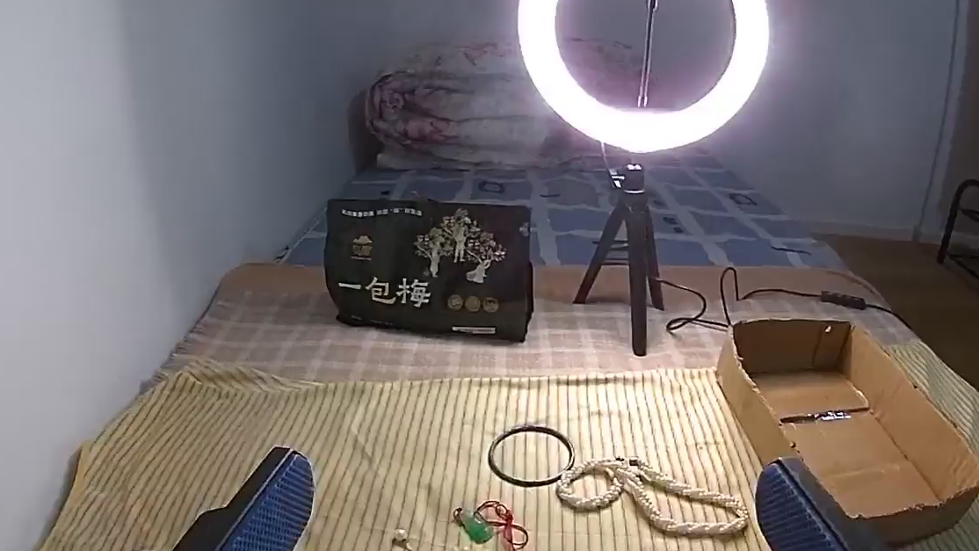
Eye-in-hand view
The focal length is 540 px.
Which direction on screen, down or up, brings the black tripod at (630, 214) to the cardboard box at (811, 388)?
down
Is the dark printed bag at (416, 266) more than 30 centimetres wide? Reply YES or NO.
NO
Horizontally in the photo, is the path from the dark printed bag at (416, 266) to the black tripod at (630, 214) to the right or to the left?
right
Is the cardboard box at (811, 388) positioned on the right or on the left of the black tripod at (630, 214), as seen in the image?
right
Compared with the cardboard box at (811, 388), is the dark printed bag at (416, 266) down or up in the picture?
up
